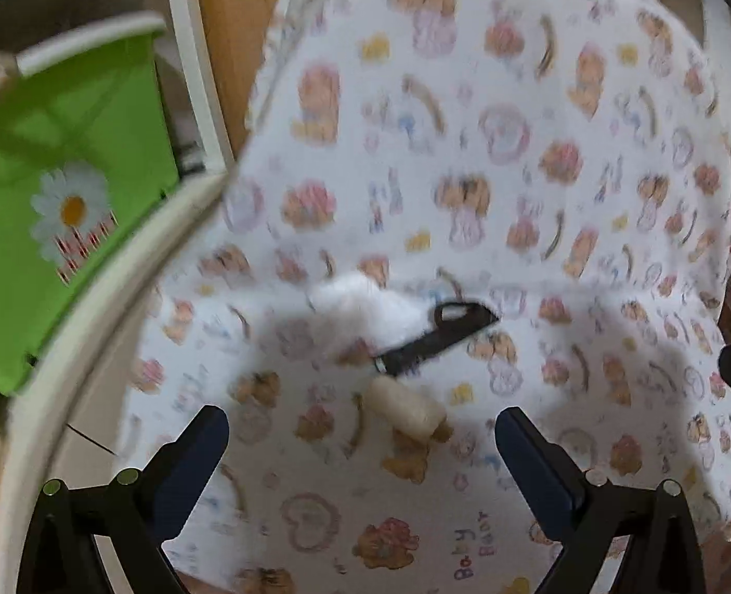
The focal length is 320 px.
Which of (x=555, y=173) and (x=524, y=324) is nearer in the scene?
(x=555, y=173)

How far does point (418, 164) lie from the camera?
18.0cm

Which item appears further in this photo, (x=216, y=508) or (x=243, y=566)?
(x=216, y=508)

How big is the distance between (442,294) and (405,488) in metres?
0.143

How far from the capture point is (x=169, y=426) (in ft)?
0.588

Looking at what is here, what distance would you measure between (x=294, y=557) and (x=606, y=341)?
0.270m

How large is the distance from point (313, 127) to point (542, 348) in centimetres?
21.1

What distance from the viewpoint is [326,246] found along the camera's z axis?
0.206 meters

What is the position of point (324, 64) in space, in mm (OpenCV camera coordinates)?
(-21, -126, 138)

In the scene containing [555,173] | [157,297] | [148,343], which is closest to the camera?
[555,173]

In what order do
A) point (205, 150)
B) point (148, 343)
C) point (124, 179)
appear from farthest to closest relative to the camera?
point (205, 150) > point (124, 179) > point (148, 343)

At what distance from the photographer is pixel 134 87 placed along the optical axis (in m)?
0.244

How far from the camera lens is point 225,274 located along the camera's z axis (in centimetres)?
21.3

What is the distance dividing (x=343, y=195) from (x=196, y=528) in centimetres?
22.1

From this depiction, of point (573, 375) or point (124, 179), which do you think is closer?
point (573, 375)

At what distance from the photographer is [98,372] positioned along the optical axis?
23.4 centimetres

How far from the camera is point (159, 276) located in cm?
32.5

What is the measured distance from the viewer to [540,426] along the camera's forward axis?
0.550 ft

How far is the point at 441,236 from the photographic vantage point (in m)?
0.212

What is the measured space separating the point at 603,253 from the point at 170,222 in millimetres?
457

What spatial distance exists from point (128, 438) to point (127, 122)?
34.5 centimetres

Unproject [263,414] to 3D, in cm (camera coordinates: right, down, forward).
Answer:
(-6.6, 7.5, 18.7)

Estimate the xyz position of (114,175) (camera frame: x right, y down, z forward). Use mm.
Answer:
(-289, -147, 266)
